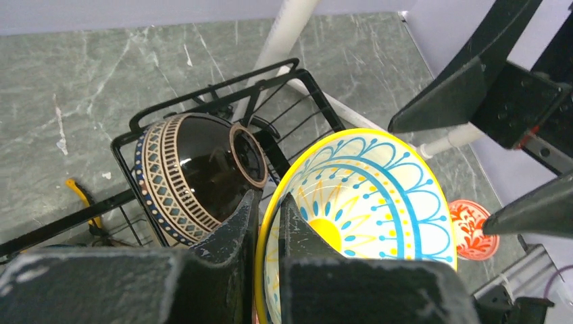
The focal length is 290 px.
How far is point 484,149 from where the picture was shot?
0.750m

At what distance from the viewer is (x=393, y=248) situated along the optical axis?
17.5cm

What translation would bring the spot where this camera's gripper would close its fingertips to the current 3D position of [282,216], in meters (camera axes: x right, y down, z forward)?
(0.005, 0.002, -0.040)

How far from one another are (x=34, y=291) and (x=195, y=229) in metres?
0.178

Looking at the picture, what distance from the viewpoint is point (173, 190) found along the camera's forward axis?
19.1 centimetres

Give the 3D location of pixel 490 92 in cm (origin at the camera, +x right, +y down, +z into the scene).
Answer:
(14.8, -5.1, 20.8)

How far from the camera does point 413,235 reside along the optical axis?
171 millimetres

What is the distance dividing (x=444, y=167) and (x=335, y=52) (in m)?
0.371

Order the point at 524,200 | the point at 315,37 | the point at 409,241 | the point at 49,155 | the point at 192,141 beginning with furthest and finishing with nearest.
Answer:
the point at 315,37 > the point at 49,155 > the point at 192,141 > the point at 409,241 > the point at 524,200

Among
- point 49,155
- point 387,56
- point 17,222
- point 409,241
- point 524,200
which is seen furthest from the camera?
point 387,56

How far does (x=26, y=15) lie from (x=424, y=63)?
0.851 meters

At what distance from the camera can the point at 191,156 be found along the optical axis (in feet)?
0.642

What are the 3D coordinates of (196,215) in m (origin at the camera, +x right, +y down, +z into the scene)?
(-0.060, 0.035, 0.198)

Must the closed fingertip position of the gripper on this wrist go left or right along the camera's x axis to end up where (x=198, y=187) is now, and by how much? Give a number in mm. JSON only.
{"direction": "left", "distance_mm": 52}

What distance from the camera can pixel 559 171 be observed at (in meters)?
0.184

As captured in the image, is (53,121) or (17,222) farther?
(53,121)

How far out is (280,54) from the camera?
279 mm

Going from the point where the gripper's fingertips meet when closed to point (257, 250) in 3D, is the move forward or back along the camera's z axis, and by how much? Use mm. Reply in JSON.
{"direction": "back", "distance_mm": 71}

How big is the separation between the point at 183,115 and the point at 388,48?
27.10 inches

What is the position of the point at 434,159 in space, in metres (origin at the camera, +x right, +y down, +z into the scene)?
(0.348, -0.010, 0.680)

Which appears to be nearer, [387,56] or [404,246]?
[404,246]

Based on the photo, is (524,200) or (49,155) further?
(49,155)

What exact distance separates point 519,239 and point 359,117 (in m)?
0.505

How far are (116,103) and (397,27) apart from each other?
2.366ft

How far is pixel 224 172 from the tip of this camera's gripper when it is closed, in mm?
64

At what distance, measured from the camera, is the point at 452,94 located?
19.5 cm

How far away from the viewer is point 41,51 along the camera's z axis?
471mm
